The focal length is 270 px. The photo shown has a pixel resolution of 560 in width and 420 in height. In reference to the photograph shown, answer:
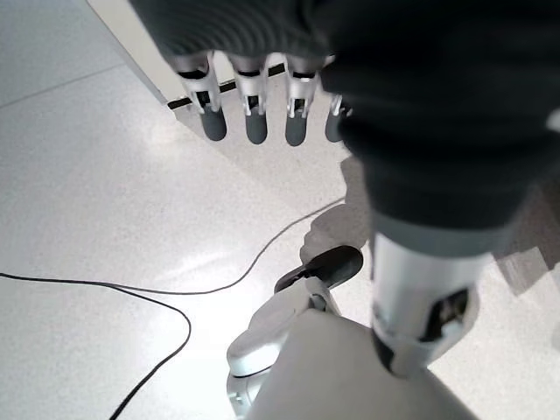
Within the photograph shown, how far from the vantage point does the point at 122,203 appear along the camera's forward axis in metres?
0.632

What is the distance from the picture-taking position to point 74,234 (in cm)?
62.9

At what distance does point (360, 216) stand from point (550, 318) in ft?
1.269

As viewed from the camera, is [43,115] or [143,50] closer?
[143,50]

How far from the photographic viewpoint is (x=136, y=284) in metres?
0.596

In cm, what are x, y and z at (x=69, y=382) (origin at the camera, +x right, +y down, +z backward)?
(-43.8, 32.0, -57.5)

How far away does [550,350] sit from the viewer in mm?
491

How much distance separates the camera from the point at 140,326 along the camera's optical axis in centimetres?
57.9

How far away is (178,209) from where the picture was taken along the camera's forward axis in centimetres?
61.7

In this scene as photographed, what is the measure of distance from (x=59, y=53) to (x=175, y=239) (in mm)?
613

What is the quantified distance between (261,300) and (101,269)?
1.209 feet

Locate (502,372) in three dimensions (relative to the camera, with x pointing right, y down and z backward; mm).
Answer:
(412, 256, -494)

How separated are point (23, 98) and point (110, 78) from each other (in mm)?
246

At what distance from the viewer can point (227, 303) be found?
1.878 feet

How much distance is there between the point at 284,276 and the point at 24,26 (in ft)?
3.274

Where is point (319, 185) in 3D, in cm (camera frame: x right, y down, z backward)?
(9.7, -10.4, -59.5)

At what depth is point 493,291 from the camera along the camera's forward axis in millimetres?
516

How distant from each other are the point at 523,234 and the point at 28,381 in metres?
1.066

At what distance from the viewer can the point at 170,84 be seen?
23.15 inches
